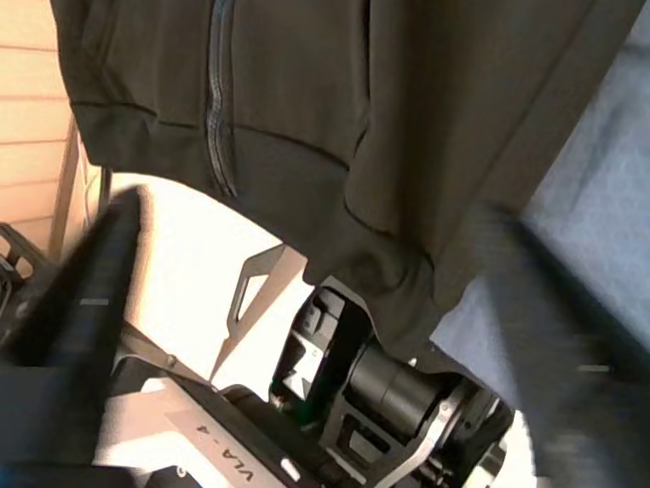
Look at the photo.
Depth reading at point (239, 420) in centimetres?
48.3 centimetres.
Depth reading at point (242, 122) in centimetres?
35.8 centimetres.
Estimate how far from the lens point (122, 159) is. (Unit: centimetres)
45.7 centimetres.
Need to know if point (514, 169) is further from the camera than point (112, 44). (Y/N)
N.
